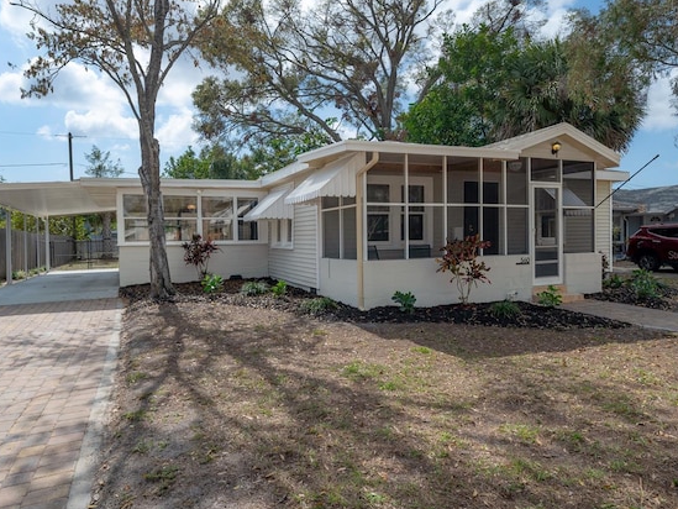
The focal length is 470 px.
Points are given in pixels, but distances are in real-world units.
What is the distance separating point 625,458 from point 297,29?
2187 cm

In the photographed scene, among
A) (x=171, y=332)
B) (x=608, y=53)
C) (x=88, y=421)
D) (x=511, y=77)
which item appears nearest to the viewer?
(x=88, y=421)

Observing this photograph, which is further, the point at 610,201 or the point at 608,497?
the point at 610,201

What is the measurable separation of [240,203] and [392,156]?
21.8ft

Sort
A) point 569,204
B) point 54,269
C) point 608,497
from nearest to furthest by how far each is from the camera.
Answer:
point 608,497
point 569,204
point 54,269

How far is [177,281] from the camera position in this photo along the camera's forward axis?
44.2ft

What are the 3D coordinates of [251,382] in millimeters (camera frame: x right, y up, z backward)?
(-905, -1313, -4822)

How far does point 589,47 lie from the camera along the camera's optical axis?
356 inches

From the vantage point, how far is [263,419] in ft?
12.7

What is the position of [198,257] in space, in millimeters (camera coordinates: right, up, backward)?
(-3928, -86, -12995)

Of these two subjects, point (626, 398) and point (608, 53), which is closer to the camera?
point (626, 398)

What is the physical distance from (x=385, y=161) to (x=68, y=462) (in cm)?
768

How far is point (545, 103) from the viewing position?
1413 centimetres

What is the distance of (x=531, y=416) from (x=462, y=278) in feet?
18.1

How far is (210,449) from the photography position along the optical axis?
3.33 m

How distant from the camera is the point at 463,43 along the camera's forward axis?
1639cm

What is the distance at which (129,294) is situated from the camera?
11748mm

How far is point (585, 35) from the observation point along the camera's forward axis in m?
9.13

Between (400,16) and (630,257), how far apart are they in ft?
45.1

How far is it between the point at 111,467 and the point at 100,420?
103 cm

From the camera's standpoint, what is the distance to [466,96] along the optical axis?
15941 millimetres

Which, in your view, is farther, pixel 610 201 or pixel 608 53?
pixel 610 201

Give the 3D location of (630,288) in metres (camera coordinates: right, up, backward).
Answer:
(6.79, -0.79, -11.38)
